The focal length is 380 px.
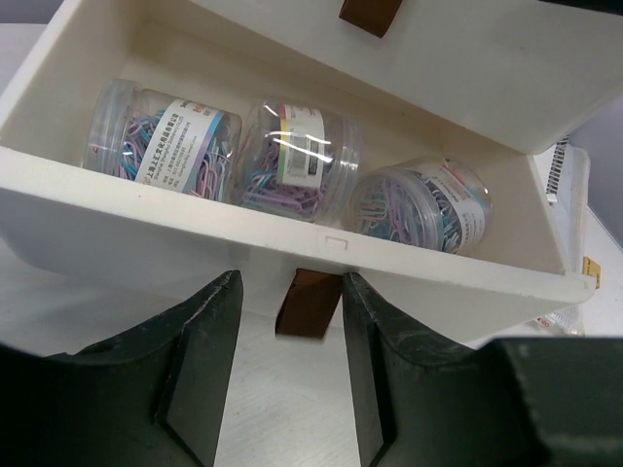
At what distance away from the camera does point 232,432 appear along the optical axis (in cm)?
23.4

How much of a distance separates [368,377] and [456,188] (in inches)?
5.54

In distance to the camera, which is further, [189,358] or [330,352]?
[330,352]

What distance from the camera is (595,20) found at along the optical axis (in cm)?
15.1

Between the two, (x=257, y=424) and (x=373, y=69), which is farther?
(x=257, y=424)

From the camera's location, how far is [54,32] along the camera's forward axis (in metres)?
0.144

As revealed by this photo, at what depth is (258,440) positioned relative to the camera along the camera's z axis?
0.236m

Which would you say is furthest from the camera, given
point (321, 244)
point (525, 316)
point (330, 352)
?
point (330, 352)

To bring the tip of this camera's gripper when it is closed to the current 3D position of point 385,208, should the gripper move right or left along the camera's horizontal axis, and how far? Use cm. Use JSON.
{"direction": "right", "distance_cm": 4.8}

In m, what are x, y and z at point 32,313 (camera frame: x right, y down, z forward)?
(-0.162, 0.046, 0.225)

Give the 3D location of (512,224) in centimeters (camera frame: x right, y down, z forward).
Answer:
(12.0, -0.7, 21.8)

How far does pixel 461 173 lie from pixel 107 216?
0.177 meters

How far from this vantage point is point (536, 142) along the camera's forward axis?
211 mm

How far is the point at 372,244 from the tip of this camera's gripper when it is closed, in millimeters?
34

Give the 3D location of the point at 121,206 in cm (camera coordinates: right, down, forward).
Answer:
(-5.7, -1.0, 11.9)

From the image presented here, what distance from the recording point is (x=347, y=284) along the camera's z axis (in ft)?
0.435

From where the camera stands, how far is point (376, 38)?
16.0cm

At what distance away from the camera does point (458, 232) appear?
191 millimetres

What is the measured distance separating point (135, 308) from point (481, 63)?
238 mm

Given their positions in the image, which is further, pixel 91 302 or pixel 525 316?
pixel 91 302

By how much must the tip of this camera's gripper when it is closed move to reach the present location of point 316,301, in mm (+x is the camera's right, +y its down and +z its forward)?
(10, 9, 4)

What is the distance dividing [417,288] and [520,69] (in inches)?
4.36

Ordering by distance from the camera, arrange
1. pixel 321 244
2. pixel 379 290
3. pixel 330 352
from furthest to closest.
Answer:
pixel 330 352
pixel 379 290
pixel 321 244

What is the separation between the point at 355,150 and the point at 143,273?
0.110 metres

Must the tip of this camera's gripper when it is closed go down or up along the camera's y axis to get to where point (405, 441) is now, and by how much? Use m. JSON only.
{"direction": "down", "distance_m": 0.018}

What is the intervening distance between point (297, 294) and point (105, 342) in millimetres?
80

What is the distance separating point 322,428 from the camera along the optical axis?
25.3 cm
